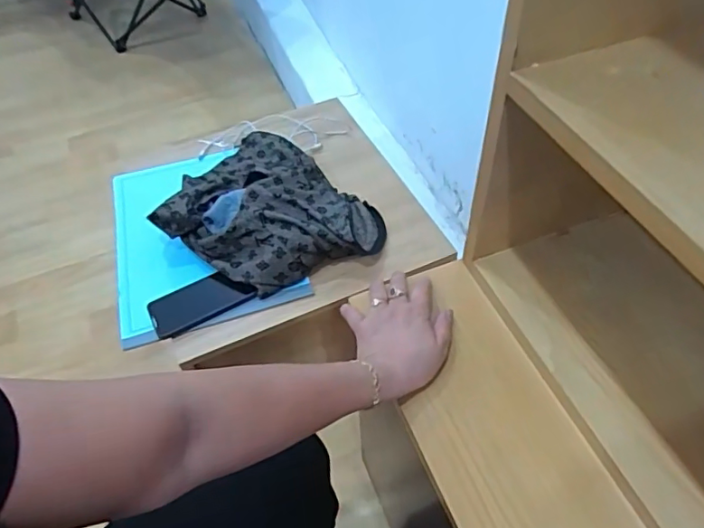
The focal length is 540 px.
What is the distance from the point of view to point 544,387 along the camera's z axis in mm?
517

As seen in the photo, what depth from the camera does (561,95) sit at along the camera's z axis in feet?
1.330

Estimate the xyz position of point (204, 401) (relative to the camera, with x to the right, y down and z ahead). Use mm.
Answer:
(-96, 90, 357)

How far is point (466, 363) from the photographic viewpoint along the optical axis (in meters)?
0.549

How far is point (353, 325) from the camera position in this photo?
577mm

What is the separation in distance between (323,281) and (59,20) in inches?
80.34

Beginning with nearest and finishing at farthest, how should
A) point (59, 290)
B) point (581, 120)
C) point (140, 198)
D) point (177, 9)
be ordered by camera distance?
1. point (581, 120)
2. point (140, 198)
3. point (59, 290)
4. point (177, 9)

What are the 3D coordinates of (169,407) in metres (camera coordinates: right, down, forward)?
(-0.112, 0.089, 0.339)

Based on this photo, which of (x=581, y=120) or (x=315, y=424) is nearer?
(x=581, y=120)

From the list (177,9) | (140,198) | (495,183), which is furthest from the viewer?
(177,9)

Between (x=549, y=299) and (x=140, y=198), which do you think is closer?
(x=549, y=299)

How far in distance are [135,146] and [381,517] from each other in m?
1.289

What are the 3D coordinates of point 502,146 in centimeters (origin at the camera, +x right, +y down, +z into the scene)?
(14.4, -11.1, 50.6)

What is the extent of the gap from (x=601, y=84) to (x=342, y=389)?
32.4 cm

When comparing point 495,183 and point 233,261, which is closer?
point 495,183

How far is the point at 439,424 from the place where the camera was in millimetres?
521

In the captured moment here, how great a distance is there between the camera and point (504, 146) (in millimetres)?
505

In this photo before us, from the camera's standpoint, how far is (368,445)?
111.0 cm

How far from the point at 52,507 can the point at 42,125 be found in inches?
73.05

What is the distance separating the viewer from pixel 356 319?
0.575 meters

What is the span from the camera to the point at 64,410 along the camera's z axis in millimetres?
299

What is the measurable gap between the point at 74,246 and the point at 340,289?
924 millimetres

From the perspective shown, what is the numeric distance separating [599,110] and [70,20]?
7.832 ft
